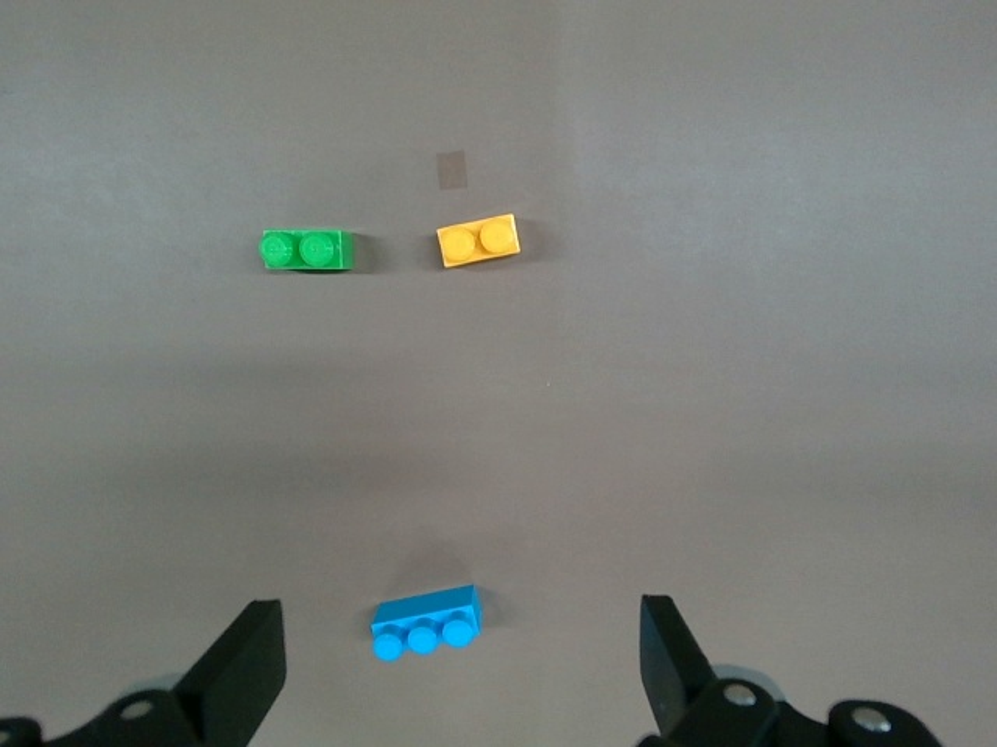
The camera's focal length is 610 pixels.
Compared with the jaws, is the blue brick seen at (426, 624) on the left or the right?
left
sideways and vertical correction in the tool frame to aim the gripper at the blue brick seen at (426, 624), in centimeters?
left 5.9 cm; down 18.8 cm
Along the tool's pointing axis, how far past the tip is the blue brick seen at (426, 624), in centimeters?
35.6 cm
